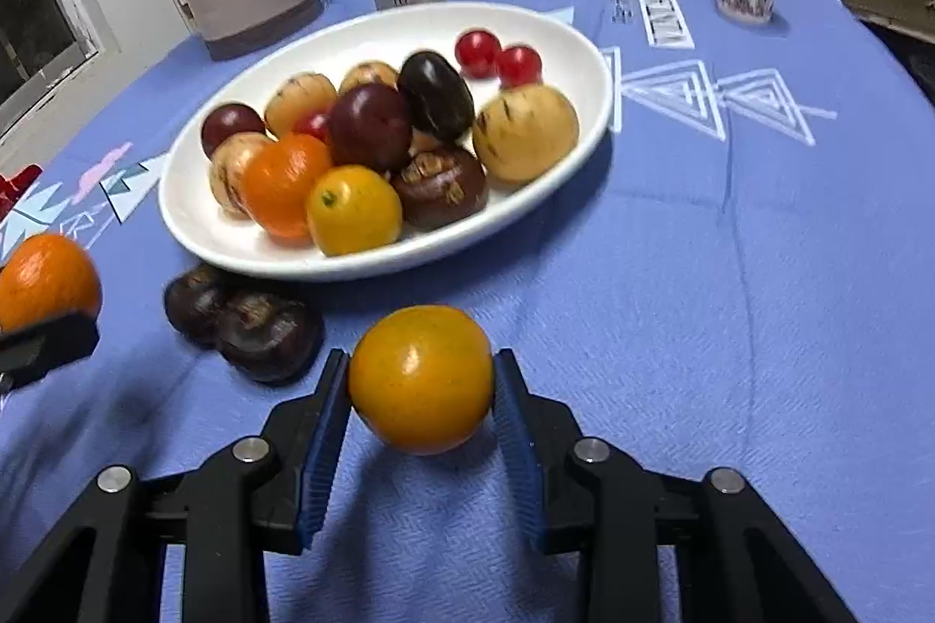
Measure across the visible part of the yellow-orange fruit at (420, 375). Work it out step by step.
Real span ≈ 3.8 cm
Opposite edges: (420, 305), (420, 455)
Span in pixels = 455 - 305 = 150 px
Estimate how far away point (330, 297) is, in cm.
19.4
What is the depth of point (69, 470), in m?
0.16
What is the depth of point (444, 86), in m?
0.18
